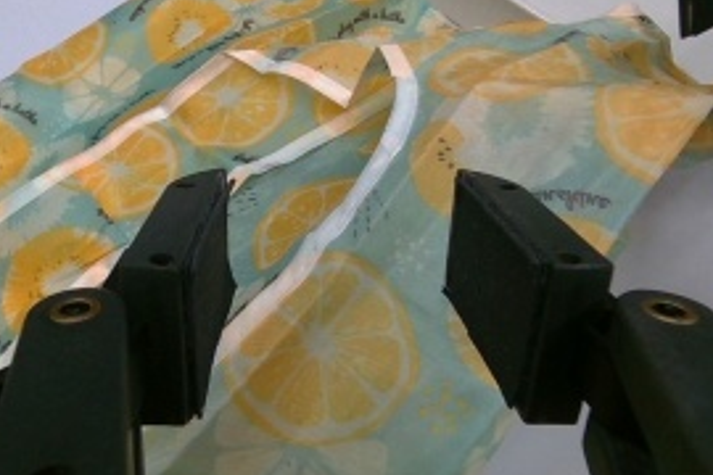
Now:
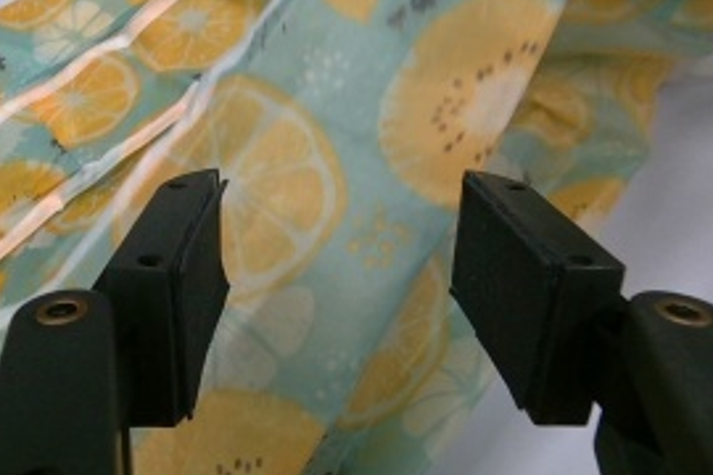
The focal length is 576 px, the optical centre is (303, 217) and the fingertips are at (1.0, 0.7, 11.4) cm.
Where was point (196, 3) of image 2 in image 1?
[232, 81]
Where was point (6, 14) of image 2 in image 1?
[36, 68]
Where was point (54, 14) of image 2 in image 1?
[82, 70]
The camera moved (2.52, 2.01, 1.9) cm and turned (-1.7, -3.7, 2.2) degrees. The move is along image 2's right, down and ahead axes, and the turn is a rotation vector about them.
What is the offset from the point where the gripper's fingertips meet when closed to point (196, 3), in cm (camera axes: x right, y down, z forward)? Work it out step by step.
Match in image 1: (232, 81)
Lens distortion: small
Corrected for the turn = (232, 81) rotated by (1.7, 3.7, -2.2) degrees = (264, 66)
Shift in x = 264 - 196 = 68 px
Pixels from centre = 264 - 303 = -39 px
Depth = (focal length * move right - pixels from centre * move ahead) / shift = (576 * 2.52 - (-39) * 1.9) / 68 = (1451.52 - (-74.1)) / 68 = 1525.62 / 68 = 22.4 cm
Right of the camera = (x - centre x) * depth / focal length = (196 - 303) * 22.4 / 576 = -4.2 cm
Down from the camera = (y - centre y) * depth / focal length = (3 - 217) * 22.4 / 576 = -8.3 cm
Offset = (right, down, depth) - fingertips = (-4.2, -8.3, 22.4) - (1.0, 0.7, 11.4) = (-5.2, -9.0, 11.0) cm
Would the fingertips close on that exact spot? no
